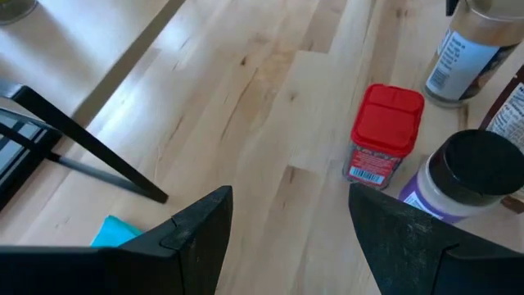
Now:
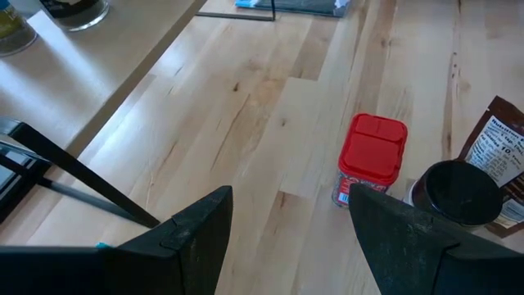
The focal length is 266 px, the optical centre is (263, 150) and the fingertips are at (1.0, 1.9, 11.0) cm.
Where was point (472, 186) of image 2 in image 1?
[495, 156]
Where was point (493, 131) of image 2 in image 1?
[519, 100]
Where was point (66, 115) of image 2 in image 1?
[69, 84]
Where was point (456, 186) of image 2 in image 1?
[478, 156]
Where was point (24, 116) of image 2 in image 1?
[26, 84]
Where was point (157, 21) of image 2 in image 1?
out of view
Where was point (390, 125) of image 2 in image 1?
[406, 96]
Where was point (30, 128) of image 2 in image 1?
[34, 92]
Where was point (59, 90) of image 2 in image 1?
[60, 59]
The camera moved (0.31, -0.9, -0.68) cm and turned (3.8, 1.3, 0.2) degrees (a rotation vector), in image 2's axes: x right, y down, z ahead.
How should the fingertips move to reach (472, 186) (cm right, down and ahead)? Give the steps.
Match in image 1: (495, 156)
Lens distortion: small, but there's too little parallax to triangulate reliably
Depth by eye ≈ 16.5 cm
Right of the camera ≈ 13.1 cm
Down from the camera ≈ 2.3 cm
Offset = (right, down, depth) − fingertips = (13.1, 2.3, 16.5) − (1.0, 1.9, 11.0) = (12.1, 0.4, 5.5) cm
Between the fingers? no
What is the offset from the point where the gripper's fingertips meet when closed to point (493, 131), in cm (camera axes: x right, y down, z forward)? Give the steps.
Match in image 1: (519, 100)
Lens distortion: small
Without the rotation = (519, 100) rotated by (-3.8, -1.3, -0.2) degrees = (505, 118)
Disparity in y = 118 − 131 = -13 px
Pixels from centre = 118 − 150 = -32 px
Depth = (focal length × move down − pixels from centre × move ahead) ÷ disparity = (266 × (-0.9) − (-32) × (-0.68)) ÷ (-13) = (-239.4 − 21.76) ÷ (-13) = -261.16 ÷ (-13) = 20.1 cm
Right of the camera ≈ 17.6 cm
Down from the camera ≈ -1.4 cm
Offset = (right, down, depth) − fingertips = (17.6, -1.4, 20.1) − (1.0, 1.9, 11.0) = (16.6, -3.3, 9.1) cm
Between the fingers? no
